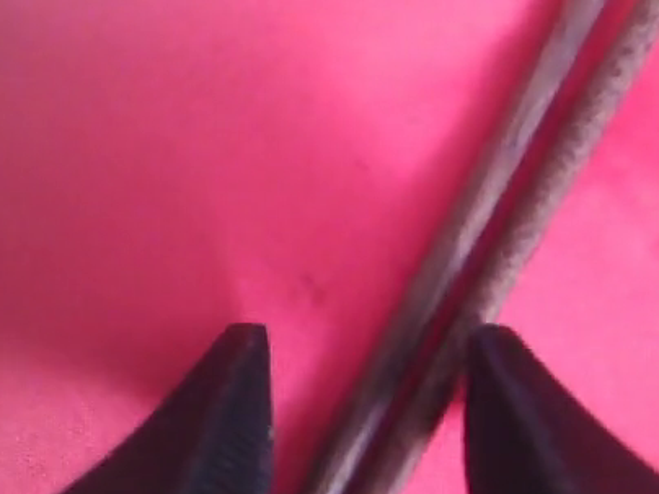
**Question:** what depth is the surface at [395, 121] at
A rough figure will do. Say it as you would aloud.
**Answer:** five inches

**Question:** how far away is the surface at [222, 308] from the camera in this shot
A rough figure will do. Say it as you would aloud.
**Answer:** five inches

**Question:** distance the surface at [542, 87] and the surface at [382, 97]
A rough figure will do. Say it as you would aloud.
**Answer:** one inch

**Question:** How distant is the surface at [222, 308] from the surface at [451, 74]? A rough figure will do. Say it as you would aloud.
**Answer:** two inches

